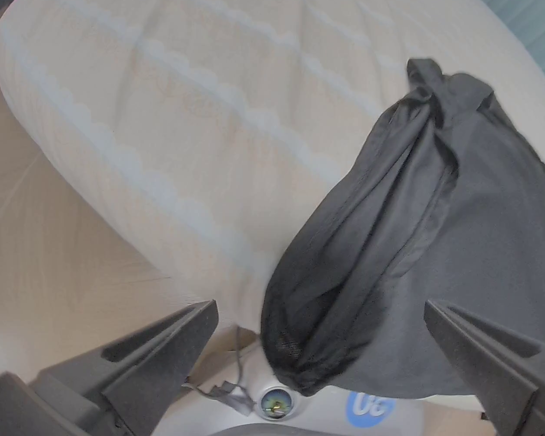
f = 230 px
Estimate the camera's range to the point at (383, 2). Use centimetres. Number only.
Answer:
20.3
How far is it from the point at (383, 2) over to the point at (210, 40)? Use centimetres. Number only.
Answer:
25.8
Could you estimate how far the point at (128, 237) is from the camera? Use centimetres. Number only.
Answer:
14.0
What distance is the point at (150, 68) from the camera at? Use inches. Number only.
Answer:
5.5
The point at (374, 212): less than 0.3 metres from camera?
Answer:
yep
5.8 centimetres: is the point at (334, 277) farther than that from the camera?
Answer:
yep
